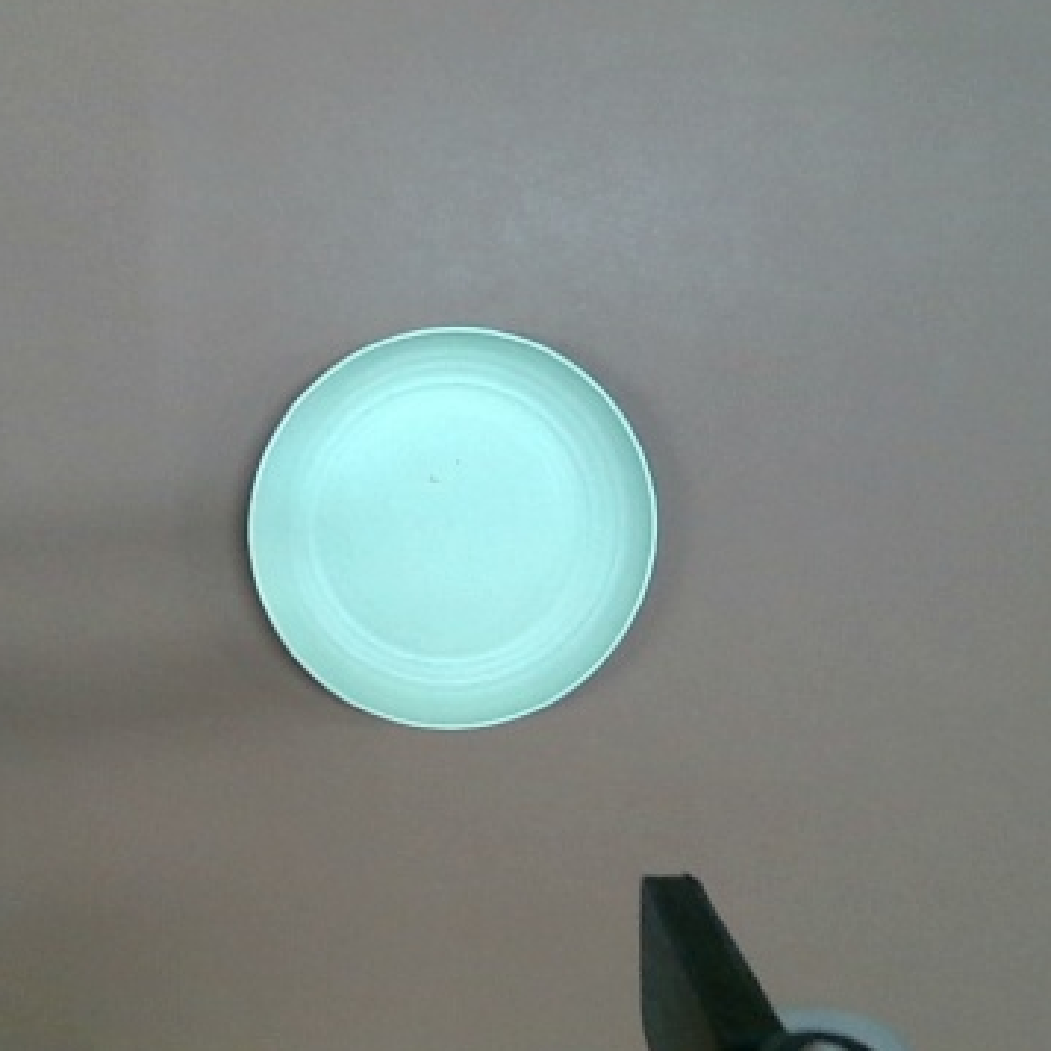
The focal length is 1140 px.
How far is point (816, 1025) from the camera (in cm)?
68.9
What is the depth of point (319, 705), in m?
0.661
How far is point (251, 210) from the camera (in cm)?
62.5
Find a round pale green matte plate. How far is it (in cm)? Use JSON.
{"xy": [454, 496], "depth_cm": 64.0}
